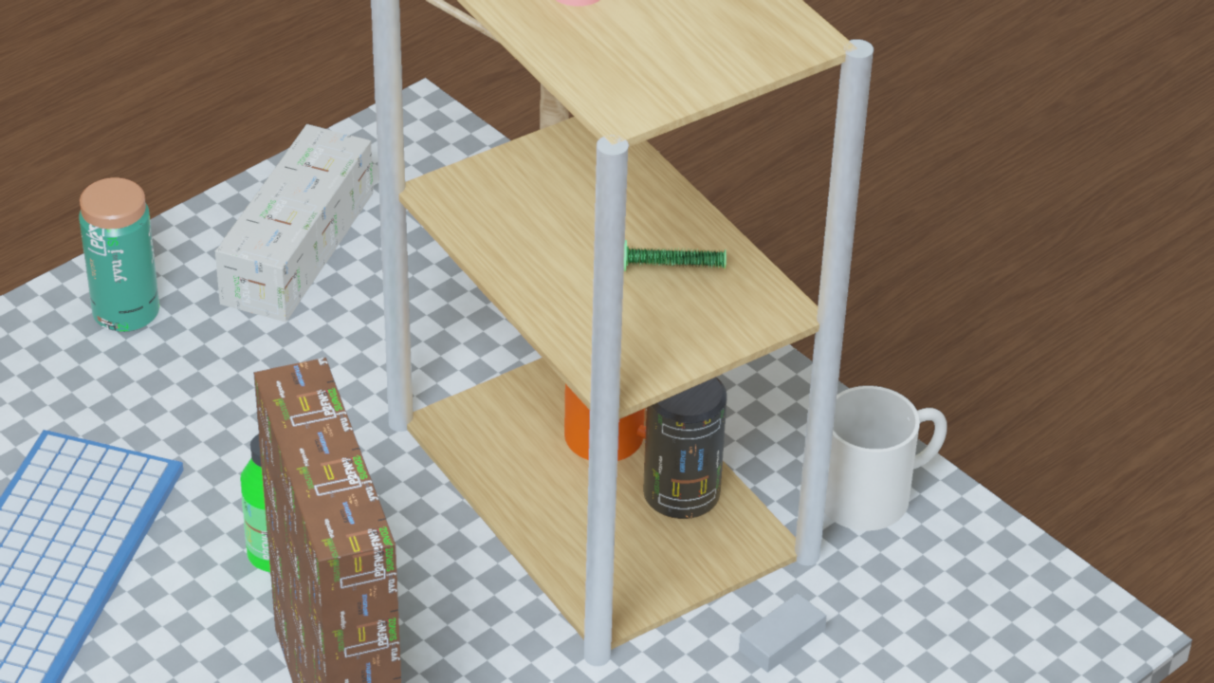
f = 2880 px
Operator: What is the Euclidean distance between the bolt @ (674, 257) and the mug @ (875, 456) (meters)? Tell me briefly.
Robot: From the bolt @ (674, 257) to the mug @ (875, 456) it is 0.26m.
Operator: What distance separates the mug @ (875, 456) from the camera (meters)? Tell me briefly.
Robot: The scene depth at the mug @ (875, 456) is 2.38m.
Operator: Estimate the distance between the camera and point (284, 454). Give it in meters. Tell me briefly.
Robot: From the viewpoint of this photo, point (284, 454) is 2.09m away.
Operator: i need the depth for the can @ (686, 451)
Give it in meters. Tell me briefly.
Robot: From the lens, the can @ (686, 451) is about 2.38m away.
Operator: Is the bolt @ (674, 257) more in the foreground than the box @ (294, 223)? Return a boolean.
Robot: True
